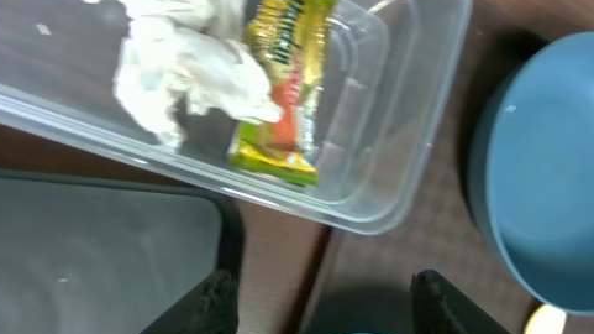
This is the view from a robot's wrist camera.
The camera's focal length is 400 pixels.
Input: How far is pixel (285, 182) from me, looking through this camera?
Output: About 24.4 cm.
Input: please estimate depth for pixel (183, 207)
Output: About 24.9 cm.
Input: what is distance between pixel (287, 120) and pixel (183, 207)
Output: About 8.2 cm.
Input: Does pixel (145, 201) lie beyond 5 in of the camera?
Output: Yep.
